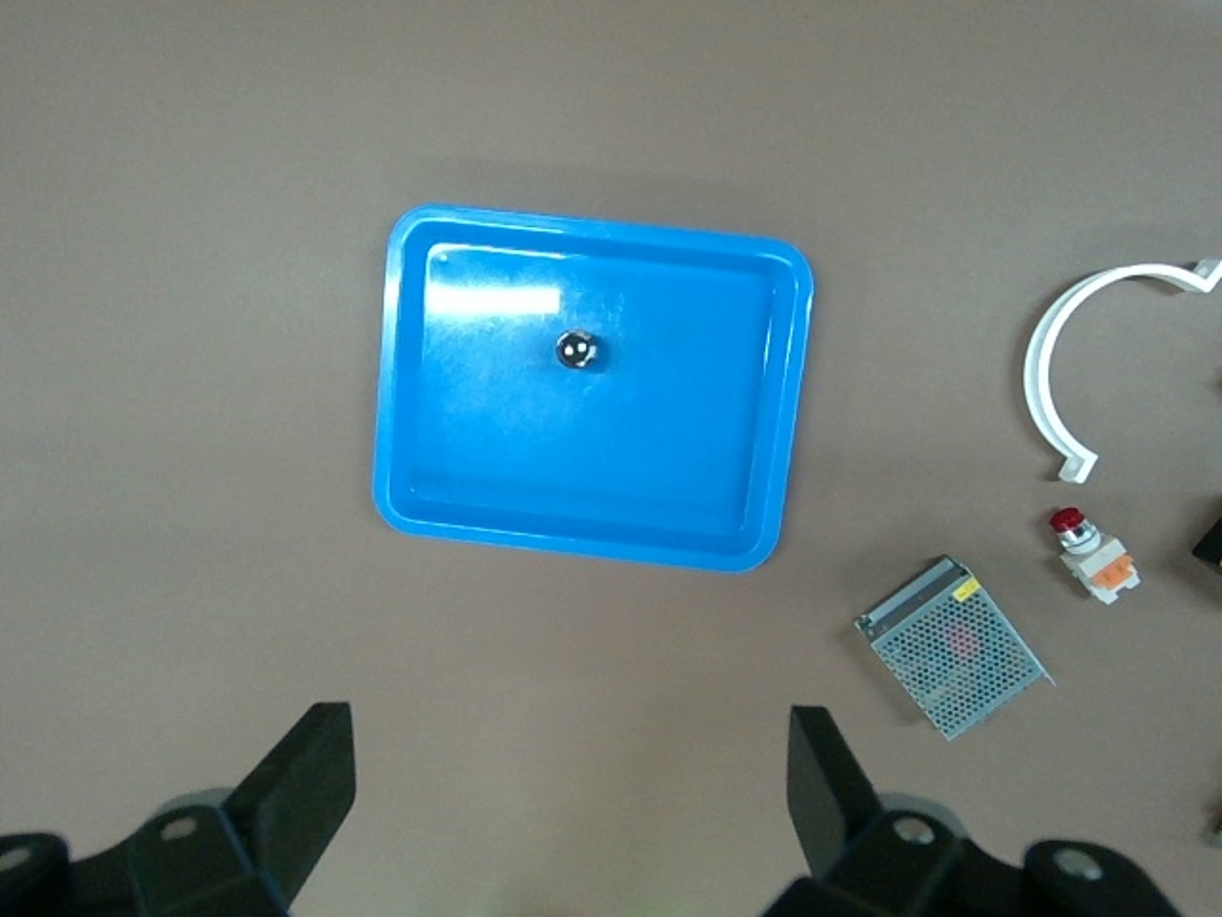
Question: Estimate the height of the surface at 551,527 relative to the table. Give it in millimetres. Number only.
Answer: 16

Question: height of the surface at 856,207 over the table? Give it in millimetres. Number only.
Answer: 0

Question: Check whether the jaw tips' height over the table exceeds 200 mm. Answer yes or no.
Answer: yes

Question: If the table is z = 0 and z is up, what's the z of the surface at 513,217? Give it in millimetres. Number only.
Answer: 26

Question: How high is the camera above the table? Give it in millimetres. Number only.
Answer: 618

